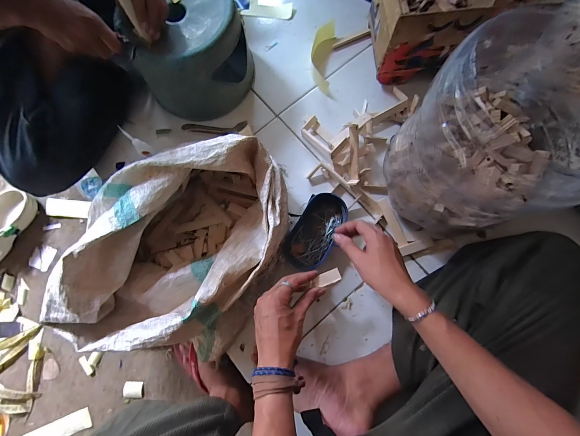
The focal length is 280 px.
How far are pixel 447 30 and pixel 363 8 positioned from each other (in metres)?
0.245

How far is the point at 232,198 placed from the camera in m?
0.571

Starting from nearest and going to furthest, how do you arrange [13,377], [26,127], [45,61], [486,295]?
[486,295] < [26,127] < [45,61] < [13,377]

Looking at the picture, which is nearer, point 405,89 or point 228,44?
point 228,44

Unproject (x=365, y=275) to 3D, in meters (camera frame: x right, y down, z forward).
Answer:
(0.109, 0.083, 0.402)

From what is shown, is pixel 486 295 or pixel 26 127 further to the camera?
pixel 26 127

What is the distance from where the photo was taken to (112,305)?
1.735 feet

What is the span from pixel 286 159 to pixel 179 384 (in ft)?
1.858

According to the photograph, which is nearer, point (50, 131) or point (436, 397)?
point (436, 397)

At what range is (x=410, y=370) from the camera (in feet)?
1.518

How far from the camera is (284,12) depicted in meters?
0.689

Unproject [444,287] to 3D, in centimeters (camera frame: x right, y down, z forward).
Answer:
(26.9, 12.1, 48.5)

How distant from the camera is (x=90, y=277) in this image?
45.9cm

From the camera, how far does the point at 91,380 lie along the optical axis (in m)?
0.659

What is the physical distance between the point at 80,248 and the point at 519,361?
660mm

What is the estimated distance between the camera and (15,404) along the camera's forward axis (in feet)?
2.199

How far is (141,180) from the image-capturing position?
18.69 inches

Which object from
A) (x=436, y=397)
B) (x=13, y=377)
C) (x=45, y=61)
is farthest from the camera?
(x=13, y=377)

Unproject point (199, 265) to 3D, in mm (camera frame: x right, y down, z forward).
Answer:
(-159, 84, 487)

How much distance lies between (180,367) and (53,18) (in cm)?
69.7

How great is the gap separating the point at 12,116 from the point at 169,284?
40.8cm

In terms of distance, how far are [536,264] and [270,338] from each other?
41.3cm

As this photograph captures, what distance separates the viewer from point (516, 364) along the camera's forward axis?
395 mm
